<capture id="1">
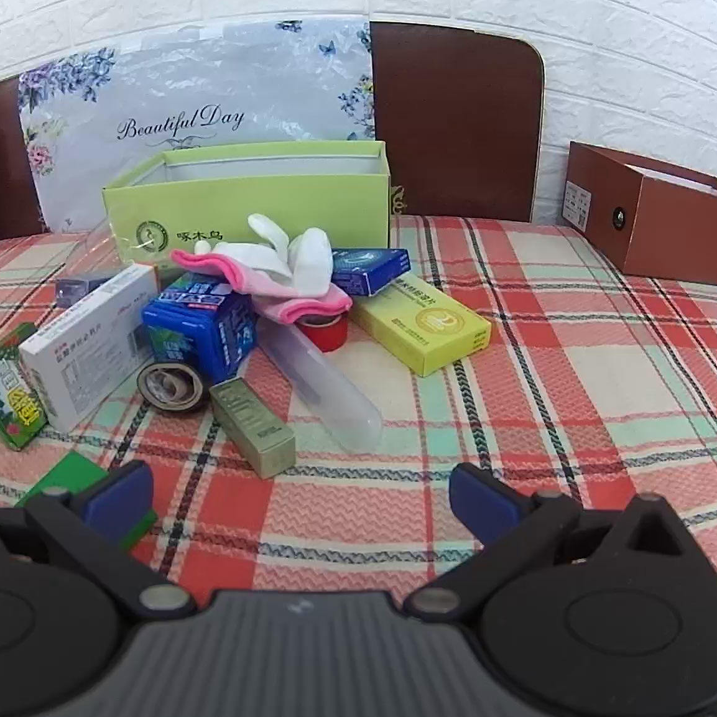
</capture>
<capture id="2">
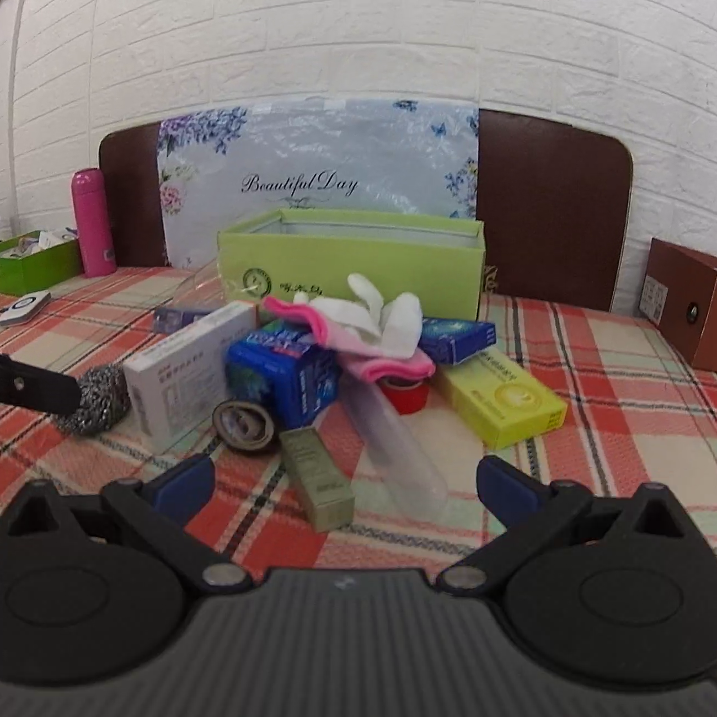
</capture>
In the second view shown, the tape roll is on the left.
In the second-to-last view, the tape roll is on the left.
